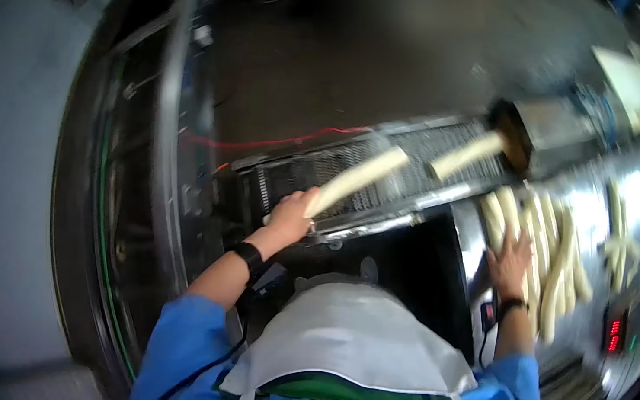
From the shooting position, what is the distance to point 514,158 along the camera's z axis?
1.882 feet

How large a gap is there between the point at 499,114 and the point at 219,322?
81.8 centimetres

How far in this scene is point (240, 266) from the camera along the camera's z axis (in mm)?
414

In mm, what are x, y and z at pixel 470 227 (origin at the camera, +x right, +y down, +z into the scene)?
(372, 73, 585)

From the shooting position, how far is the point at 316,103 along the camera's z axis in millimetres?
1681

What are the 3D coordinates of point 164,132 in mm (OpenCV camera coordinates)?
(-488, -205, 709)

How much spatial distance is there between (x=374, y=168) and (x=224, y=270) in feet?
1.336

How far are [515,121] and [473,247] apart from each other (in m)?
0.366

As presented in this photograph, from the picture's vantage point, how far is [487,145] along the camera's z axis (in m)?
0.621

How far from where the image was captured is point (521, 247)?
20.13 inches

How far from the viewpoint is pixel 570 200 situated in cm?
52.9

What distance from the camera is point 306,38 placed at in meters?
1.928

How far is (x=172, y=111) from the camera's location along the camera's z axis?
72.8 cm

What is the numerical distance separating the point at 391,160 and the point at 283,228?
30.9 cm

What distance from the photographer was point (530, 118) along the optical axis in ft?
1.631

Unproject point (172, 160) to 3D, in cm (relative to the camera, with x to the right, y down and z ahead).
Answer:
(-43.8, -11.3, 69.5)

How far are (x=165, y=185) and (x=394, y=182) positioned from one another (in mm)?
630
